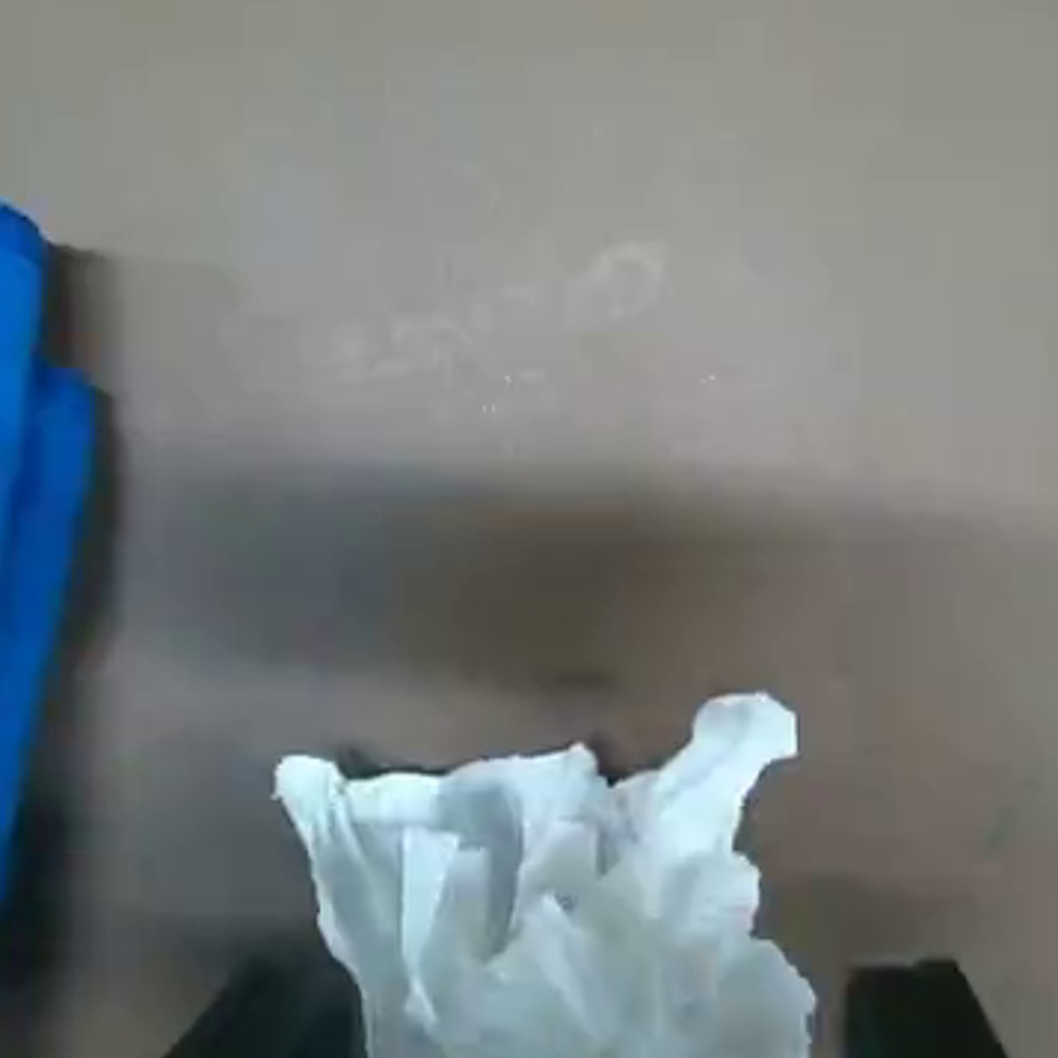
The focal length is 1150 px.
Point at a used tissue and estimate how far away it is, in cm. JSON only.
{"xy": [588, 1032], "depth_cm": 16.7}
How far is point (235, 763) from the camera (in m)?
0.188
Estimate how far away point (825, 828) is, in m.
0.196
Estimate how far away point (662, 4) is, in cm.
17.6
